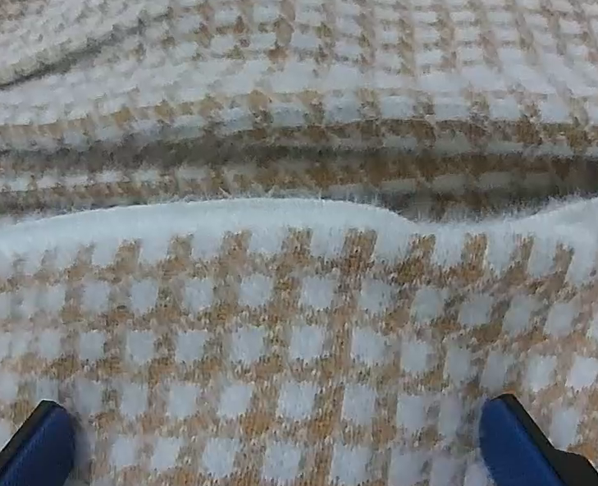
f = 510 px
Give me the direct distance from the spot at (132, 435) to the spot at (394, 192). Answer in m. Digits only.
0.085
which one closer to camera, the spot at (55, 317) or the spot at (494, 60)?
spot at (55, 317)
Relative to the camera, is the spot at (111, 91) nearer than the spot at (396, 148)?
no
Please report the distance between the lens and the spot at (271, 310). Answer in m. Digits only.
0.100
Which lies at the greater depth: the spot at (394, 192) or the spot at (132, 435)?
spot at (394, 192)
Not the pixel distance, the real one: how far is the spot at (271, 310) from the spot at (55, 317), in m? Digits only.
0.053
